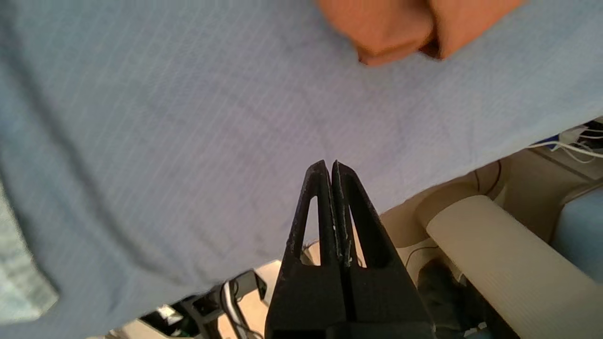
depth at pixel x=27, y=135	0.21 m
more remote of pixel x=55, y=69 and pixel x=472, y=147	pixel x=472, y=147
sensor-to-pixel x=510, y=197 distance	1.05 m
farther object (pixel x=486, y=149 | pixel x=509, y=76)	pixel x=486, y=149
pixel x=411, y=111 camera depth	0.28 m
